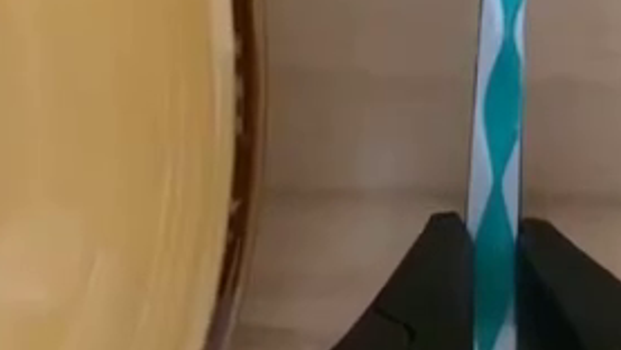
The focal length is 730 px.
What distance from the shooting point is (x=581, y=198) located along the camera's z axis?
111 mm

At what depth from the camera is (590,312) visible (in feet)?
0.239

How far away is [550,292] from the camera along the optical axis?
0.080 meters

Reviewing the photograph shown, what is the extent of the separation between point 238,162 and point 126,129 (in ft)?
0.081

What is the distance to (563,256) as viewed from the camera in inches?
3.49

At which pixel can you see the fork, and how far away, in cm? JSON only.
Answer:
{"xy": [496, 50], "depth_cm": 9.9}

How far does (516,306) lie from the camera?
0.320 feet

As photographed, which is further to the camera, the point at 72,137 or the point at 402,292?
the point at 72,137

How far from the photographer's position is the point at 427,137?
0.115 meters

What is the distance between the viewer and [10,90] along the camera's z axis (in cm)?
12.5

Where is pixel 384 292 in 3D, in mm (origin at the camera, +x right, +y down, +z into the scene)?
(8, 13, 81)

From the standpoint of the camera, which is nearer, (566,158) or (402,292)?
(402,292)

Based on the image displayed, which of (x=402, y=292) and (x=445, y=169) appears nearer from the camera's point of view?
(x=402, y=292)

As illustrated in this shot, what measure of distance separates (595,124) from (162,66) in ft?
0.219

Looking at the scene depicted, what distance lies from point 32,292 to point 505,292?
8.0 centimetres

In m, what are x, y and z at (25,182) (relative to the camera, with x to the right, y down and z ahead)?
(-0.046, 0.001, 0.129)

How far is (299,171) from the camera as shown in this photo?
0.123m
